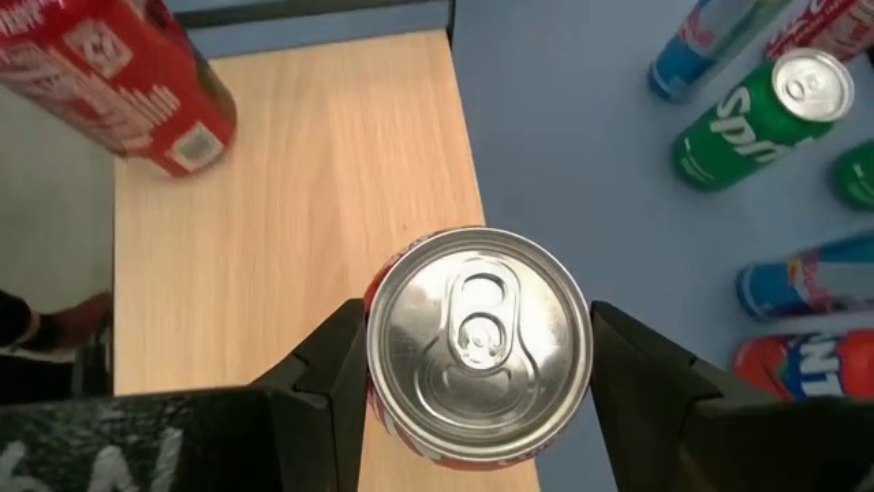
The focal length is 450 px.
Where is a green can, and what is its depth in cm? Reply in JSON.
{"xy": [779, 111], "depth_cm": 29.2}
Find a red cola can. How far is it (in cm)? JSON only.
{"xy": [481, 328], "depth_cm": 9.3}
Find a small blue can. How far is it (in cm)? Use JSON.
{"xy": [724, 22], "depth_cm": 33.3}
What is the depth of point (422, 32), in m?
0.26
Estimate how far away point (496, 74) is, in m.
0.43
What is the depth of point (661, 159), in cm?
41.0
